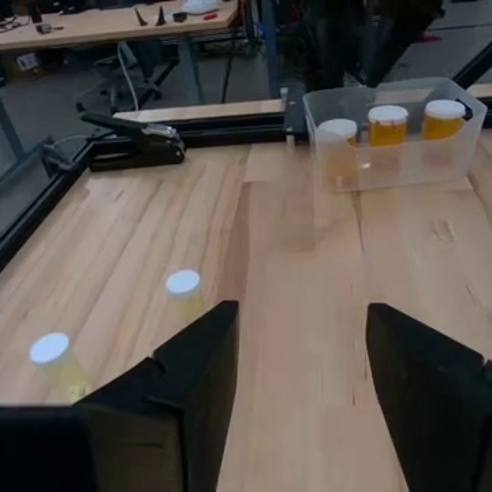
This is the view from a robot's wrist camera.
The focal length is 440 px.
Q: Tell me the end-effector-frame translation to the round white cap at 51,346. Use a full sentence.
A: Your fingertips get to the round white cap at 51,346 if you move the hand 15.9 centimeters to the left, 10.7 centimeters down and 16.1 centimeters forward.
